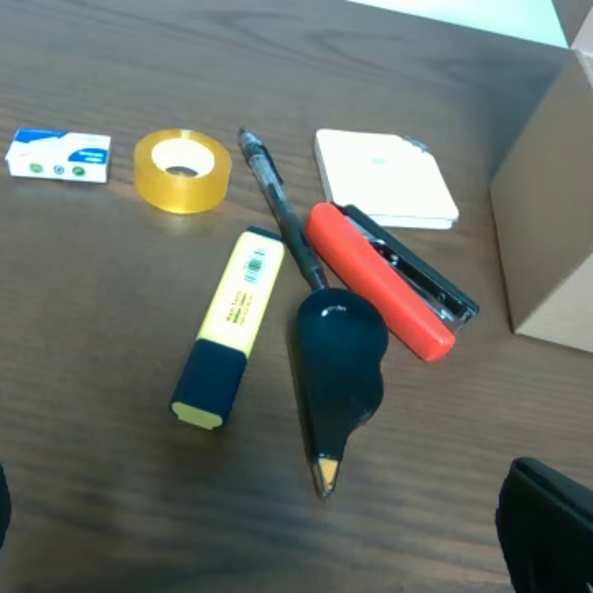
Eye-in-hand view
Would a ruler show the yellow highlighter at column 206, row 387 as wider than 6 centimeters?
No

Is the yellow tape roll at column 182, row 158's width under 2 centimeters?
No

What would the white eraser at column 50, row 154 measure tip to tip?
5.3 centimeters

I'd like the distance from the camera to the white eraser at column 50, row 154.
29.3 centimeters

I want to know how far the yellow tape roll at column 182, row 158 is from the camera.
31.1 centimeters

